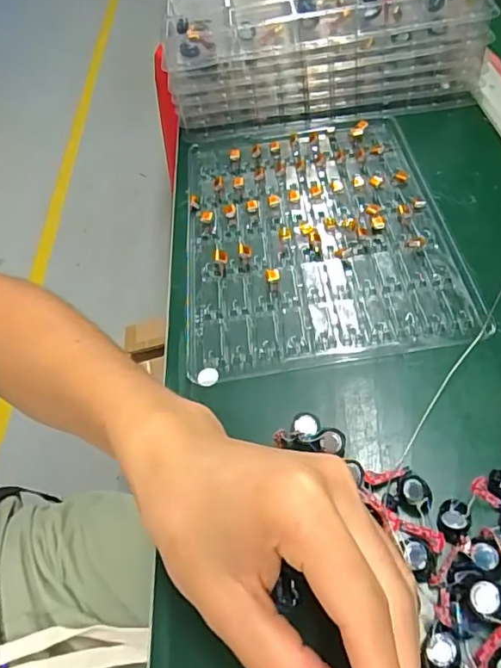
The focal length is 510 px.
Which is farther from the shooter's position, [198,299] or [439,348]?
[198,299]

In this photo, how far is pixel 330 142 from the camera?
456 mm

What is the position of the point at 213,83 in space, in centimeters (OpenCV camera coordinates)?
(-3.3, -23.1, 46.1)

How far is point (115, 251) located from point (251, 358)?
5.530 ft

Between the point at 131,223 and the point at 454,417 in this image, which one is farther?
the point at 131,223

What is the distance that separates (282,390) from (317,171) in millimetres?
215

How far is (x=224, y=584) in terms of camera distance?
20.2cm

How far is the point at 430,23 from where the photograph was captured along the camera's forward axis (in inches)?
16.76

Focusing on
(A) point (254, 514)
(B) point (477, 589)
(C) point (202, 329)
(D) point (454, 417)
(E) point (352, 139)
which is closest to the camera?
(A) point (254, 514)

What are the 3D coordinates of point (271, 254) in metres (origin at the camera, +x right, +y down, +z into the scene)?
(0.017, -0.061, 0.385)

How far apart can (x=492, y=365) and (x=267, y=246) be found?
0.182 m

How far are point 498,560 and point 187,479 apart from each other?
6.00 inches

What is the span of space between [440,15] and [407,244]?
0.232 metres

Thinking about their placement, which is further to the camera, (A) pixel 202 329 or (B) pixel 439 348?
(A) pixel 202 329

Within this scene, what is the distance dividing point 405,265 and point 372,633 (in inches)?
9.85

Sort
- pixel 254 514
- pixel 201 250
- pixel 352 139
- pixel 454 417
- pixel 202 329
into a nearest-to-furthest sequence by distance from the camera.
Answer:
1. pixel 254 514
2. pixel 454 417
3. pixel 202 329
4. pixel 201 250
5. pixel 352 139

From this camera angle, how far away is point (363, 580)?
0.175 meters

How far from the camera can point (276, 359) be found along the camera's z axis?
330 mm

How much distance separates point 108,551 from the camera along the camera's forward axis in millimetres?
409

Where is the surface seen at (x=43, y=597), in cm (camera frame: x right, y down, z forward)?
(-14.4, 18.5, 39.6)

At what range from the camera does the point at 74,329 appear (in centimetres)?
33.2

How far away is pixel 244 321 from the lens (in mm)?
354

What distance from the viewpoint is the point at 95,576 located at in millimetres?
398
